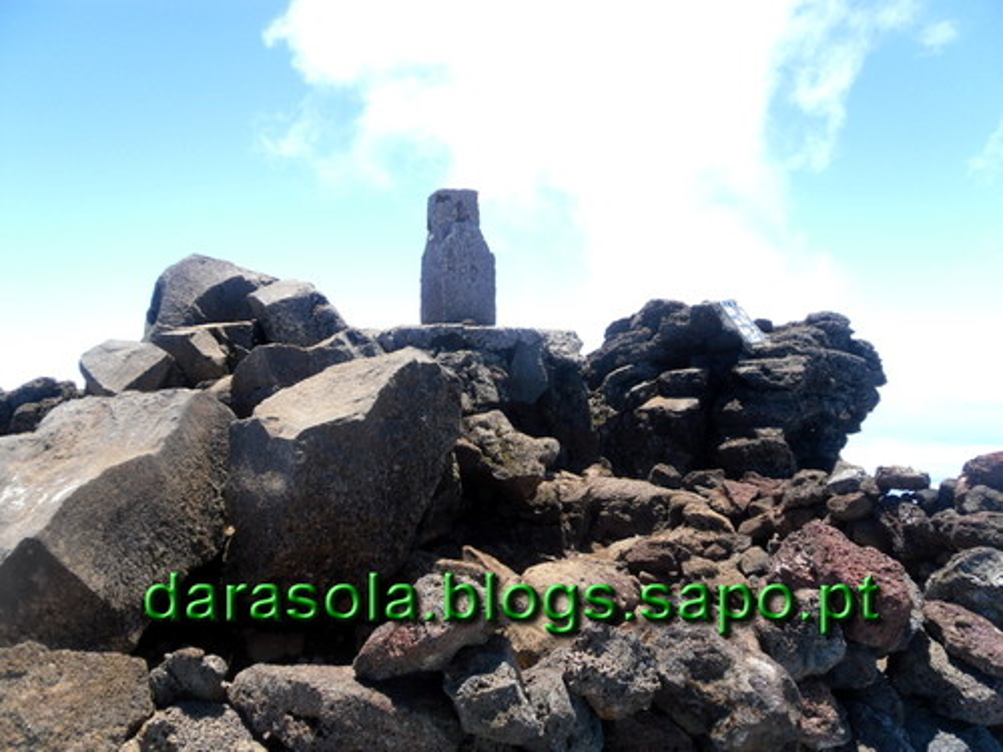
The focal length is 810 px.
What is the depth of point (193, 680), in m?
2.328
